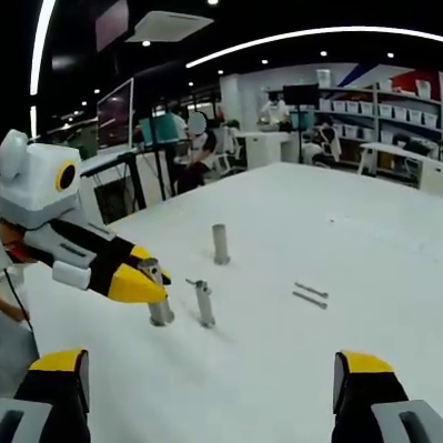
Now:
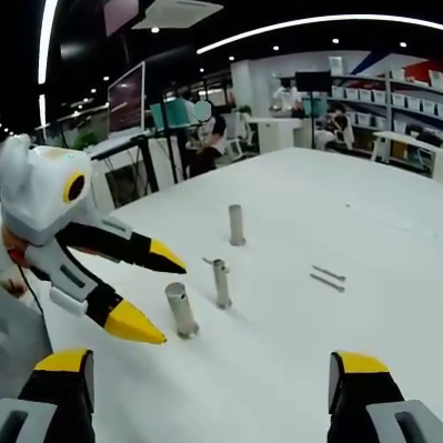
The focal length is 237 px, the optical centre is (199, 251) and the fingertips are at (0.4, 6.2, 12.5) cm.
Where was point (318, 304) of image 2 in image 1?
[300, 321]
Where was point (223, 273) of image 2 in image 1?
[206, 294]
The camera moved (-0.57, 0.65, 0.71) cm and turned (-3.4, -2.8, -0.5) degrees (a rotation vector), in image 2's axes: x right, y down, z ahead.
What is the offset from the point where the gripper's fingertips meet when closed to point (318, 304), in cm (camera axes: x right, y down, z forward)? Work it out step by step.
Same point in image 1: (300, 321)
Lens distortion: too large to triangulate
Estimated depth ~ 24.7 cm
Right of the camera ~ 13.8 cm
Down from the camera ~ 6.2 cm
From the fingertips = (right, down, depth) - fingertips = (13.8, 6.2, 24.7) - (0.4, 6.2, 12.5) = (13.4, 0.0, 12.2) cm
Between the fingers? no
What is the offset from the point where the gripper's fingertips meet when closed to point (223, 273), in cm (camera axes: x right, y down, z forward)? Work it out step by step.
Same point in image 1: (206, 294)
Lens distortion: small
Corrected for the turn = (206, 294) rotated by (3.4, 2.8, 0.5) degrees = (217, 280)
Disparity in y = 280 - 273 = 7 px, too small to triangulate
Estimated depth ~ 24.2 cm
Right of the camera = (x - centre x) * depth / focal length = (223 - 199) * 24.2 / 237 = 2.5 cm
Down from the camera = (y - centre y) * depth / focal length = (273 - 251) * 24.2 / 237 = 2.2 cm
From the fingertips = (right, down, depth) - fingertips = (2.5, 2.2, 24.2) - (0.4, 6.2, 12.5) = (2.1, -4.0, 11.7) cm
Between the fingers? no
